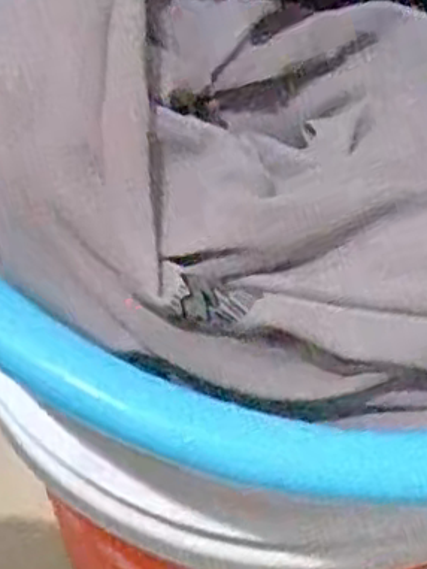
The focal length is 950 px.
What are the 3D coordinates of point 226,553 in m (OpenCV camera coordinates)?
(0.005, 0.105, 0.366)

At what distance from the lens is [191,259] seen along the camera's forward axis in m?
0.259

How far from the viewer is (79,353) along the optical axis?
0.270m

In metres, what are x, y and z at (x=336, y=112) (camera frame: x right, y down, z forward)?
(0.042, -0.058, 0.324)

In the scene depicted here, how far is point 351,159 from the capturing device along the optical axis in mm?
303

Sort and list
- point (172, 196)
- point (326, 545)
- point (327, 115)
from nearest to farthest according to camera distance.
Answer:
point (172, 196)
point (327, 115)
point (326, 545)

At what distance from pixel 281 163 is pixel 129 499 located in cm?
15.0

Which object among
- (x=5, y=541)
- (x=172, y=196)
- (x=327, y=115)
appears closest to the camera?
(x=172, y=196)

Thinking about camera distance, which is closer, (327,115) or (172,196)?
(172,196)

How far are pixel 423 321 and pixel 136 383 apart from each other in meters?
0.085

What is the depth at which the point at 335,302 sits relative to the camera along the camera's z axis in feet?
0.893

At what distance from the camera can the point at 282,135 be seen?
309 millimetres

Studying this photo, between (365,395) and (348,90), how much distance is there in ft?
0.365

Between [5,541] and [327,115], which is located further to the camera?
[5,541]

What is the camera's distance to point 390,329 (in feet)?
0.895

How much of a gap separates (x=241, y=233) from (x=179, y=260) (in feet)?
0.071

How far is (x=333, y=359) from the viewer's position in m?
0.270

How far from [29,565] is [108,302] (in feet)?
1.547

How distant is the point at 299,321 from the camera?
261 mm

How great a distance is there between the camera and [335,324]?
26.8 centimetres

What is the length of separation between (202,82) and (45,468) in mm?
173

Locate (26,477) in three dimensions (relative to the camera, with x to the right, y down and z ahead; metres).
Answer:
(-0.140, 0.144, 0.704)
